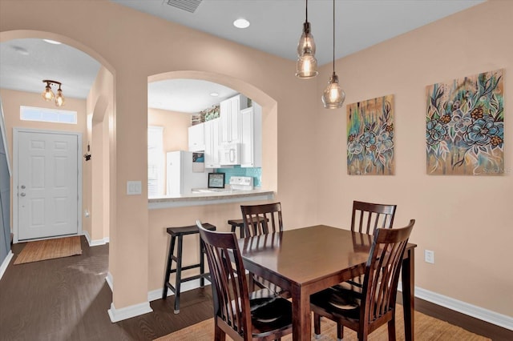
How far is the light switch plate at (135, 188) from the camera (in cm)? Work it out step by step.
Opposite edges: (126, 187), (141, 187)
Physical span ~ 13.6 cm
Span in pixels = 141 - 126 = 15 px
Focal length ~ 280 px
Depth = focal length * physical span / span in pixels = 280 * 13.6 / 15 = 253.9 cm
